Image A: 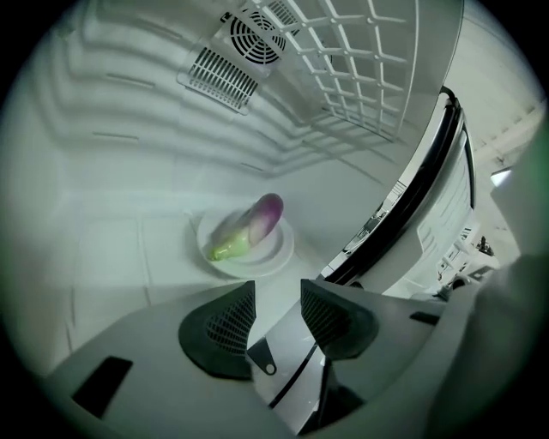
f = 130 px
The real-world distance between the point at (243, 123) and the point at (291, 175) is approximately 14.0 cm.
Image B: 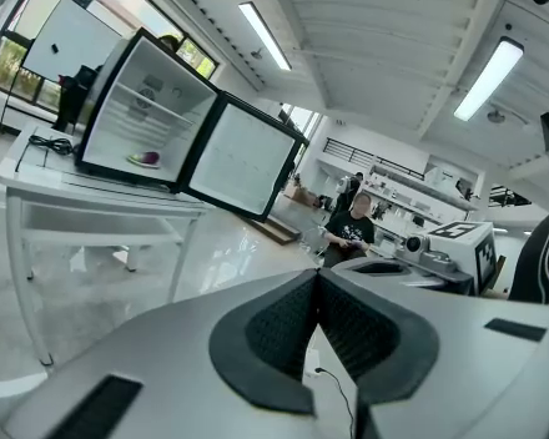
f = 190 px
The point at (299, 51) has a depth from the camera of 201.9 cm.
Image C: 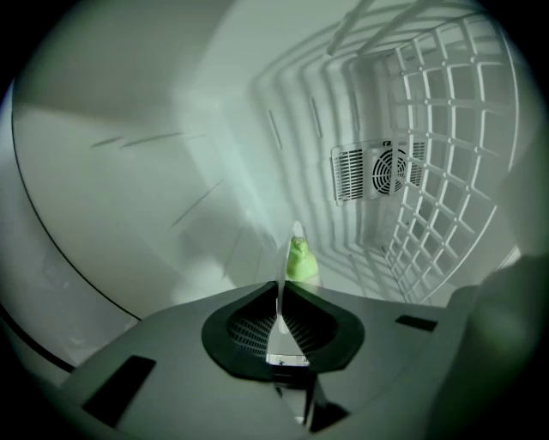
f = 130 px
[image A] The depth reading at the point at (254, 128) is 18.3 cm.
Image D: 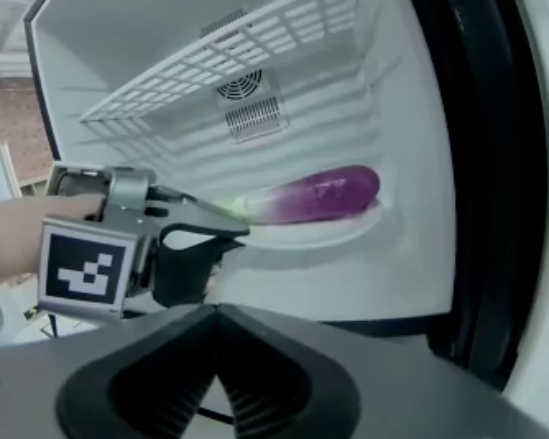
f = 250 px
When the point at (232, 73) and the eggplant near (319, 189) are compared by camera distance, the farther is the point at (232, 73).
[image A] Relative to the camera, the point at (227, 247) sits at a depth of 12.8 cm.
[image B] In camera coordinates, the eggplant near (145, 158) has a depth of 72.8 cm.
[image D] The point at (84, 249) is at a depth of 11.4 cm.
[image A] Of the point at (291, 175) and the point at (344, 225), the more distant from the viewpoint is the point at (291, 175).
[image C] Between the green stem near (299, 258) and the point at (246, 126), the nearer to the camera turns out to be the green stem near (299, 258).
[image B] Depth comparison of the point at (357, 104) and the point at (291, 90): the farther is the point at (291, 90).
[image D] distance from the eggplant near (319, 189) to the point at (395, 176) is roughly 11.6 cm
